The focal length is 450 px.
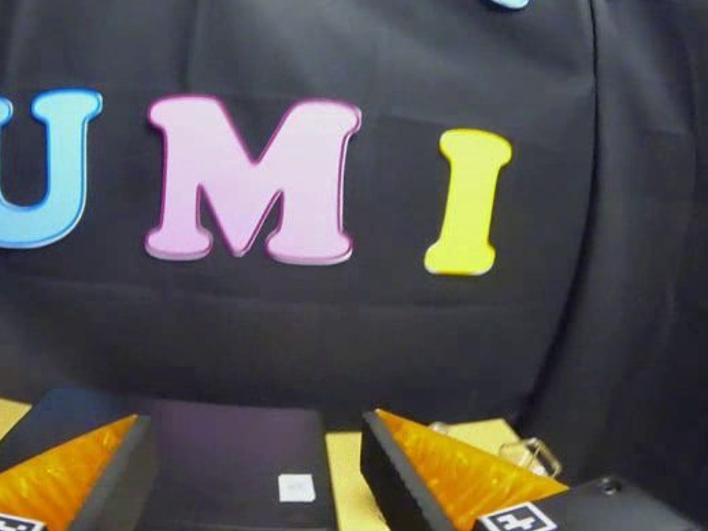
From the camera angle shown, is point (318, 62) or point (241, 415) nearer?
point (241, 415)

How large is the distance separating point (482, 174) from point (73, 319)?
82.7 cm

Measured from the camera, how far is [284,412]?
485 millimetres

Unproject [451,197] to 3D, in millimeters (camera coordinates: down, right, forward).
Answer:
(-142, 187, 826)

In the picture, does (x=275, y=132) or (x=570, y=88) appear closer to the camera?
(x=275, y=132)

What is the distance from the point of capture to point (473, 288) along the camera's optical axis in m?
0.884

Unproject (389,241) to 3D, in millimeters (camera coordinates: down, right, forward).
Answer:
(-48, 65, 809)

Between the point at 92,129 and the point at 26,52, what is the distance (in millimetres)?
228

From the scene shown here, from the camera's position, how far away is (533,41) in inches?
31.99

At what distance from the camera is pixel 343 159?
0.750m

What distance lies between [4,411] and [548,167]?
3.926ft

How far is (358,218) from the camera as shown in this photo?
783 millimetres

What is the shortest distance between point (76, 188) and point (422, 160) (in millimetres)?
615

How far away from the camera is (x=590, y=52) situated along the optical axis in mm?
857

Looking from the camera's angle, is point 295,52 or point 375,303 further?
point 375,303

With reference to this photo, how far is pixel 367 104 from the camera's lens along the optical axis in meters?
0.742

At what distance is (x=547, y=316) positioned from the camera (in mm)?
966
